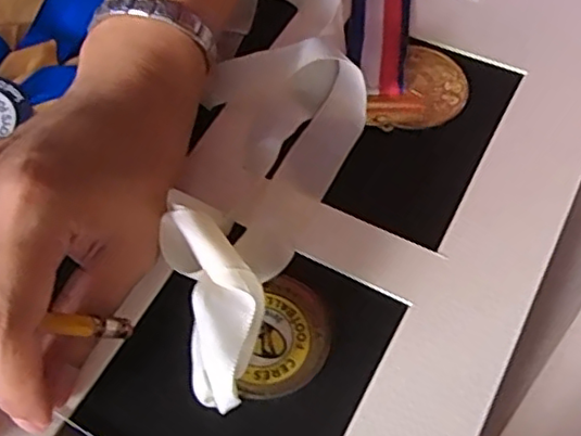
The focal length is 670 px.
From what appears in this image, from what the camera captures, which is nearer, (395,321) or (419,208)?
(395,321)

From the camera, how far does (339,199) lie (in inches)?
11.03

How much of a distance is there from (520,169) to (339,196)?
0.079 meters

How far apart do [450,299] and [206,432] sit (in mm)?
103

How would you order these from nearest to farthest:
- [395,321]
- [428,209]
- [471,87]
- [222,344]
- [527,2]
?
[222,344]
[395,321]
[428,209]
[471,87]
[527,2]

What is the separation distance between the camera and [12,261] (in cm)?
19.4

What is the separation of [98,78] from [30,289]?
99 millimetres

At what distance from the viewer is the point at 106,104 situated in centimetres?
23.8

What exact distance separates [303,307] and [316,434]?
4.7 cm

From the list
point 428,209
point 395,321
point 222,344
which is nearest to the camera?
point 222,344

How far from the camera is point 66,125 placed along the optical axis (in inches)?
8.93

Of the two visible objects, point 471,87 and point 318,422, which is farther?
point 471,87

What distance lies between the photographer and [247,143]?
0.928 ft

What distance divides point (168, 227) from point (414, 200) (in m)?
0.105

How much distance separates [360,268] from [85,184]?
11.1 cm

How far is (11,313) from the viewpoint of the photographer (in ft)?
0.628

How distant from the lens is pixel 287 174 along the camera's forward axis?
0.281 metres

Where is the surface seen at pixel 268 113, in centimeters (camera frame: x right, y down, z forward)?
(-1.0, -4.5, 28.7)

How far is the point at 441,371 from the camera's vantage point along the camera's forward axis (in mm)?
244

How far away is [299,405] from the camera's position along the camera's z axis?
9.31 inches

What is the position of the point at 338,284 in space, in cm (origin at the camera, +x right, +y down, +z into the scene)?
(1.8, 2.6, 26.1)

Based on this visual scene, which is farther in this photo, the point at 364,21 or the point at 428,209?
the point at 364,21

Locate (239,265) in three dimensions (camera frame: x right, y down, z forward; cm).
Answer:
(-1.7, 1.6, 22.2)
